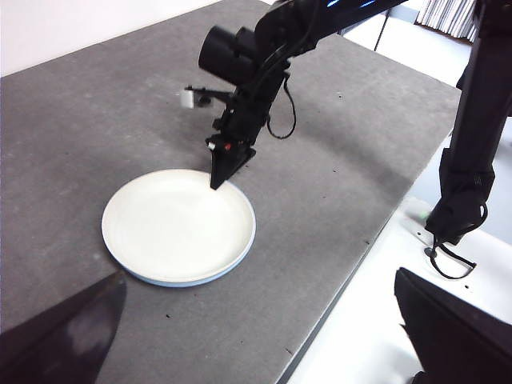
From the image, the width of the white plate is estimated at 22 cm.
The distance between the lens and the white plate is 54 cm.
